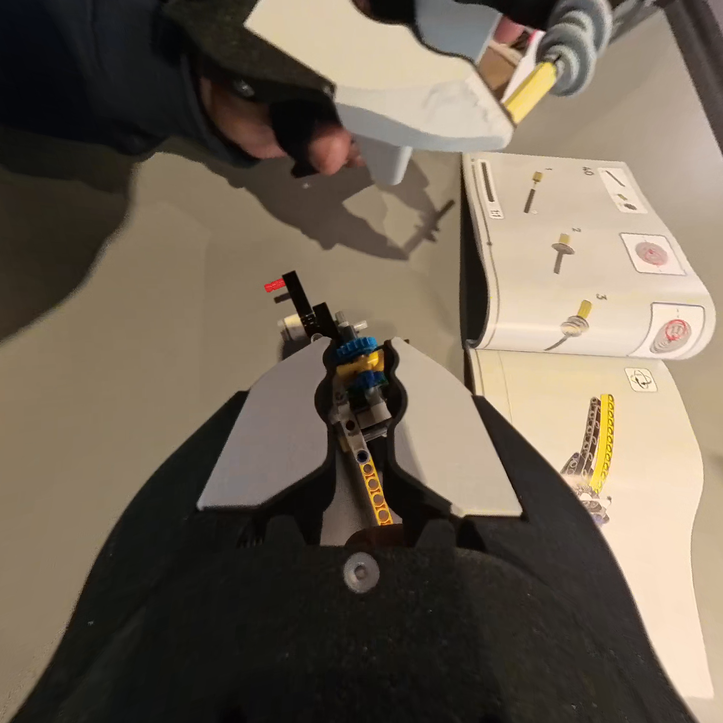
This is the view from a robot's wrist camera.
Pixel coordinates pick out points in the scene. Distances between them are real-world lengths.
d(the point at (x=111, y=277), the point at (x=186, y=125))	0.109 metres.
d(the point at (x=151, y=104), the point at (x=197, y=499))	0.241 metres.
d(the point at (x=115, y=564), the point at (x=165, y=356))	0.169 metres.
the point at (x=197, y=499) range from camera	0.064 metres.
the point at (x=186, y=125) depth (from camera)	0.183 metres.
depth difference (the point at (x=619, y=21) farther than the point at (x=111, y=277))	0.039 metres.
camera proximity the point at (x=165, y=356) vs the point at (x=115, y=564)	The point at (x=115, y=564).
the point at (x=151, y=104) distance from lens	0.185 metres.
